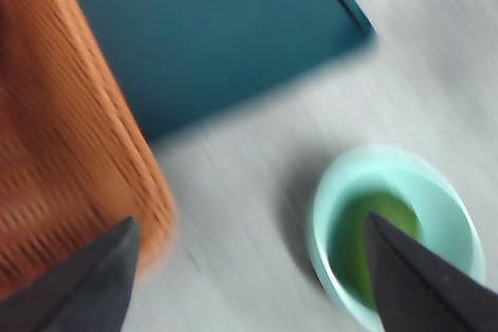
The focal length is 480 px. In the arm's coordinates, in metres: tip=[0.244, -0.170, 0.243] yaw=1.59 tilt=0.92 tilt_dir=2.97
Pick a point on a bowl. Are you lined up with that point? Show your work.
Bowl: pixel (334, 208)
Where the gripper would land if lowered vertically: (170, 331)
Error right in the image ≈ 0.107 m
Error up in the image ≈ 0.080 m
Image right, in the arm's axes = (cos(yaw), sin(yaw)) = (cos(1.59), sin(1.59)) = (-0.019, 1.000)
Image up, in the arm's axes = (-sin(yaw), cos(yaw)) = (-1.000, -0.019)
Move = error right × image right + error up × image up = 0.107 × (-0.019, 1.000) + 0.080 × (-1.000, -0.019) = (-0.082, 0.105) m
New position = tip + move = (0.244, -0.170) + (-0.082, 0.105) = (0.162, -0.065) m
Length of the move = √((-0.082)² + 0.105²) = 0.133 m
Lined up (within 0.02 m)? 0.133 ≥ 0.02, so no
